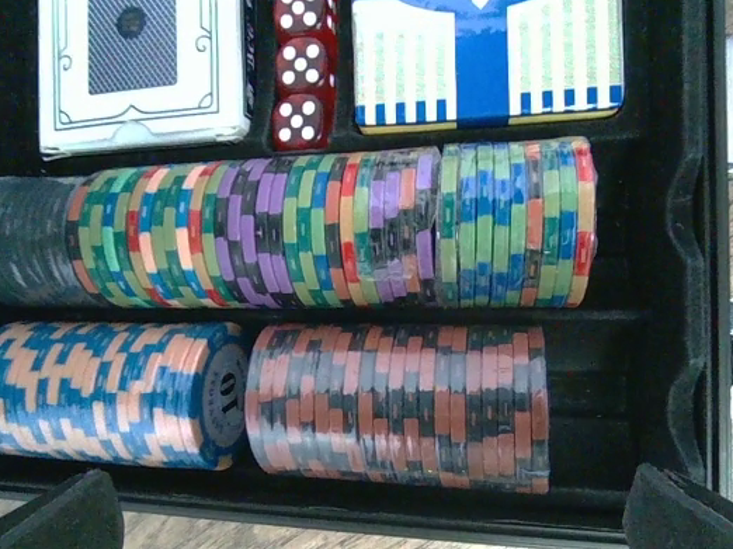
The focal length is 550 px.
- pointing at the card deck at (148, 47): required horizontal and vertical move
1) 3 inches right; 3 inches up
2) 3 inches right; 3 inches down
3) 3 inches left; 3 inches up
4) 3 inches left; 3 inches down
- 3
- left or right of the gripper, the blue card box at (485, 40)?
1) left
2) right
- 2
